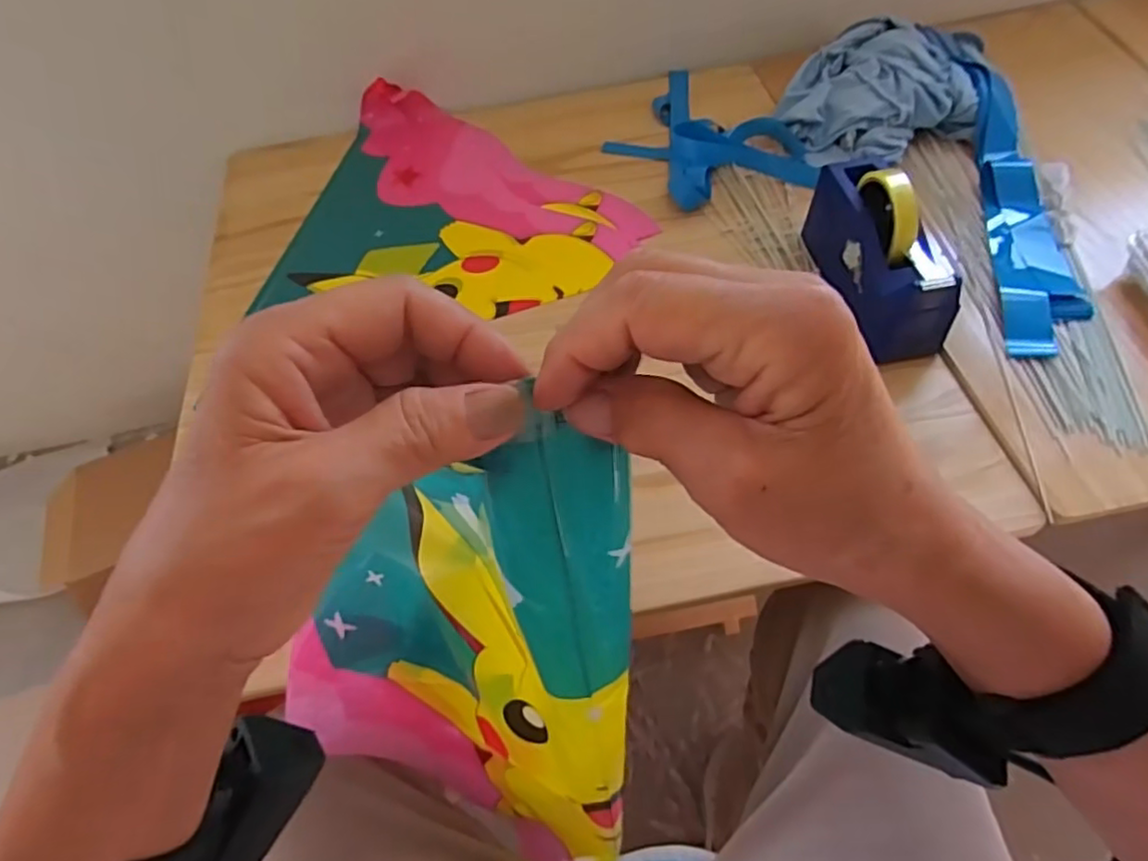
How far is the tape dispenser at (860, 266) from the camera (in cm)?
65.5
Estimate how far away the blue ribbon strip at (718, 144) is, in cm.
85.4
